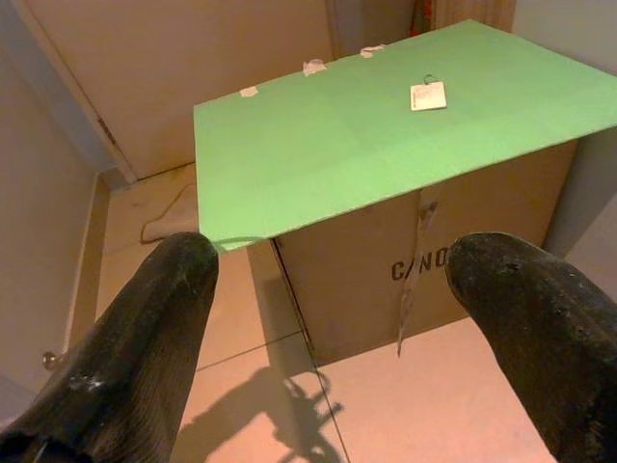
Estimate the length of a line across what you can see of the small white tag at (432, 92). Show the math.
Real size ≈ 5.2 cm
Edges: (410, 94), (445, 91)
Size in the image = √((445 − 410)² + (94 − 91)²) = 35 px
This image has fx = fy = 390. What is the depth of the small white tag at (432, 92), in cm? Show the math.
Distance from the camera = focal length × real size ÷ size in the image = 390 × 5.2 ÷ 35 = 57.9 cm
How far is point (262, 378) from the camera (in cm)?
87.9
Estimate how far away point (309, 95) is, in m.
0.71
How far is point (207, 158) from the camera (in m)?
0.63
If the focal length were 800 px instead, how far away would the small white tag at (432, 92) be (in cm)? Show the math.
Distance from the camera = focal length × real size ÷ size in the image = 800 × 5.2 ÷ 35 = 118.9 cm
